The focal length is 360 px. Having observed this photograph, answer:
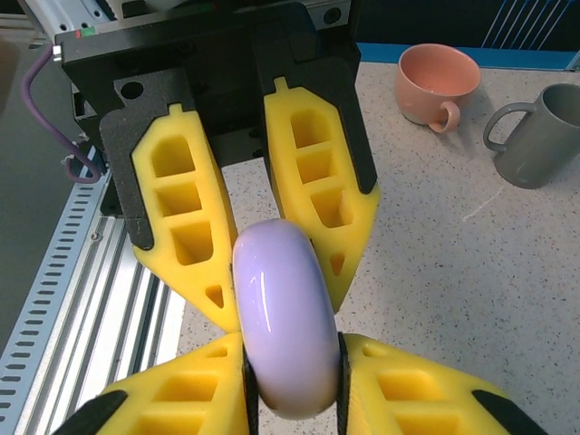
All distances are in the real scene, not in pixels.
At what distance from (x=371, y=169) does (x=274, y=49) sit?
4.3cm

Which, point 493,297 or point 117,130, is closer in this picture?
point 117,130

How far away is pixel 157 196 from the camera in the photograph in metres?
0.092

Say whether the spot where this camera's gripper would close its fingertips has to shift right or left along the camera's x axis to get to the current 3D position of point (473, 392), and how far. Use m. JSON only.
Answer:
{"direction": "right", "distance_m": 0.030}

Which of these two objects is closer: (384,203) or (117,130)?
(117,130)

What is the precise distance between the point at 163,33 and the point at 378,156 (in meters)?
0.444

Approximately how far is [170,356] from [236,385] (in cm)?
33.1

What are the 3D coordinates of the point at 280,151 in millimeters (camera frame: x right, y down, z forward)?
(-3, -19, 97)

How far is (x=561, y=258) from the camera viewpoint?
0.433 m

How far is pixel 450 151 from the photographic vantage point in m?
0.521

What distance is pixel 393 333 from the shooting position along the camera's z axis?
1.243 feet

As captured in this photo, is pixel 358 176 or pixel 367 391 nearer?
pixel 367 391

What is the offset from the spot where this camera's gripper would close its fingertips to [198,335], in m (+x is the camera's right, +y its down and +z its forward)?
(-0.099, 0.085, 0.277)

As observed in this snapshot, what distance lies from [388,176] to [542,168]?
193 mm

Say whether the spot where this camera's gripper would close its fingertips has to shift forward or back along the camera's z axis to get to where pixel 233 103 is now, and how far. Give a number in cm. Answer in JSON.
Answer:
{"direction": "forward", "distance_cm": 3.4}

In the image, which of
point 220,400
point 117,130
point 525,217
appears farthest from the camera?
point 525,217

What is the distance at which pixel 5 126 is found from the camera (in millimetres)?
520

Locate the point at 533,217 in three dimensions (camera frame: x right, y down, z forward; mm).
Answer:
(320, -5, 465)

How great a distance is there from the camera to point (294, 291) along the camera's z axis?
3.01 inches

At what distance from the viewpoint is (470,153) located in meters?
0.520

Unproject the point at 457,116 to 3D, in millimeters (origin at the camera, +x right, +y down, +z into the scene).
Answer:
(218, -138, 464)

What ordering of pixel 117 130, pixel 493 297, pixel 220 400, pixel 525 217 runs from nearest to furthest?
pixel 220 400 → pixel 117 130 → pixel 493 297 → pixel 525 217

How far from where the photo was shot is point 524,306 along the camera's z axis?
399 millimetres

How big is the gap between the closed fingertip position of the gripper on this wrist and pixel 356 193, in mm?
45

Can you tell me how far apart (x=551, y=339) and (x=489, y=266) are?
96 millimetres

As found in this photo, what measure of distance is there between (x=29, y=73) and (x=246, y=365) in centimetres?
40.1

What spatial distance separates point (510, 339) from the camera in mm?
380
